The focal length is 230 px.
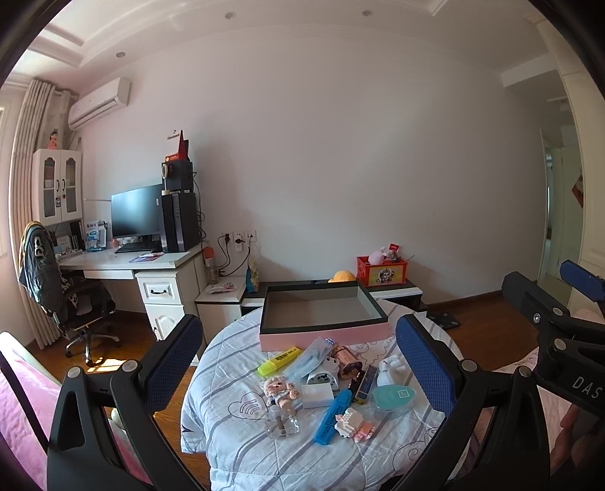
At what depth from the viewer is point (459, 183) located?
1.617m

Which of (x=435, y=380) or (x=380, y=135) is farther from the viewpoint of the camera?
(x=380, y=135)

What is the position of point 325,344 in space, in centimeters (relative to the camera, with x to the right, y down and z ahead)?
(4.8, 16.3, 37.3)

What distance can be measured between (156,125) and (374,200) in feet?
6.094

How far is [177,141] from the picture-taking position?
126.0 cm

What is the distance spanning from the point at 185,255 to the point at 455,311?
2257 mm

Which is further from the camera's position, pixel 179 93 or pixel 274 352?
pixel 179 93

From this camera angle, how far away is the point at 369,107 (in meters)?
1.489

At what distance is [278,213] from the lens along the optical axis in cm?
163.4

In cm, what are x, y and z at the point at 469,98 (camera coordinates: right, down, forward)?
(167.1, -146.9, 143.5)

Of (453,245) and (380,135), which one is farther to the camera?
(453,245)

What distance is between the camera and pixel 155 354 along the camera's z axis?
0.234ft

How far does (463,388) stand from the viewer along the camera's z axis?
53 mm

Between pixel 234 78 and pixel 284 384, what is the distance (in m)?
1.944

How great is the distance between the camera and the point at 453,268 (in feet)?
5.809

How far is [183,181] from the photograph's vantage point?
133.7cm

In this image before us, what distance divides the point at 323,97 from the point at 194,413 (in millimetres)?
1886
